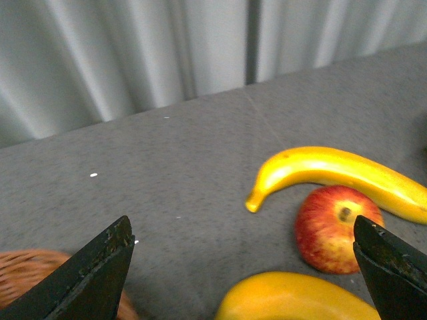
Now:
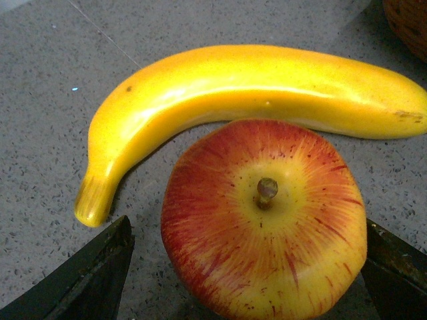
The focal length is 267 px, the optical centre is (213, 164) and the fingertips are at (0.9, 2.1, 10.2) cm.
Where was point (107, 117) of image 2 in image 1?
[272, 165]
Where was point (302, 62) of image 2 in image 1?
[374, 168]
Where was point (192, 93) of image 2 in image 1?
[317, 167]
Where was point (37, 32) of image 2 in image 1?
[229, 109]
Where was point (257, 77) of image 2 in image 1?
[349, 169]
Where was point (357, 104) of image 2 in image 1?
[399, 197]
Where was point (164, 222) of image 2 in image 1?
[303, 210]
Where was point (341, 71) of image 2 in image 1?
[395, 178]
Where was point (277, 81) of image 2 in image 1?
[359, 173]
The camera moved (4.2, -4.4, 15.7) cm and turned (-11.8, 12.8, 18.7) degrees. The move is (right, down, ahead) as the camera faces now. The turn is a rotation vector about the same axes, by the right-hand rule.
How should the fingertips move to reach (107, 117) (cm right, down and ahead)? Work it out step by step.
Same point in image 1: (272, 165)
Lens distortion: small
With the camera's turn undone = (272, 165) rotated by (11.8, -12.8, -18.7) degrees = (201, 101)
Shift in x = 201 − 107 = 94 px
Pixels from centre = 201 − 213 = -12 px
Depth = (focal length × move right − pixels from centre × move ahead) / shift = (267 × 4.2 − (-12) × 15.7) / 94 = (1121.4 − (-188.4)) / 94 = 1309.8 / 94 = 13.9 cm
Right of the camera = (x − centre x) × depth / focal length = (107 − 213) × 13.9 / 267 = -5.5 cm
Down from the camera = (y − centre y) × depth / focal length = (117 − 164) × 13.9 / 267 = -2.4 cm
Offset = (right, down, depth) − fingertips = (-5.5, -2.4, 13.9) − (0.9, 2.1, 10.2) = (-6.4, -4.5, 3.7) cm
Between the fingers? no
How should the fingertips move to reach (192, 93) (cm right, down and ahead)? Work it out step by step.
Same point in image 1: (317, 167)
Lens distortion: small
With the camera's turn undone = (317, 167) rotated by (11.8, -12.8, -18.7) degrees = (243, 90)
Shift in x = 243 − 192 = 51 px
Pixels from centre = 243 − 213 = 30 px
Depth = (focal length × move right − pixels from centre × move ahead) / shift = (267 × 4.2 − 30 × 15.7) / 51 = (1121.4 − 471) / 51 = 650.4 / 51 = 12.8 cm
Right of the camera = (x − centre x) × depth / focal length = (192 − 213) × 12.8 / 267 = -1.0 cm
Down from the camera = (y − centre y) × depth / focal length = (93 − 164) × 12.8 / 267 = -3.4 cm
Offset = (right, down, depth) − fingertips = (-1.0, -3.4, 12.8) − (0.9, 2.1, 10.2) = (-1.9, -5.5, 2.6) cm
Between the fingers? no
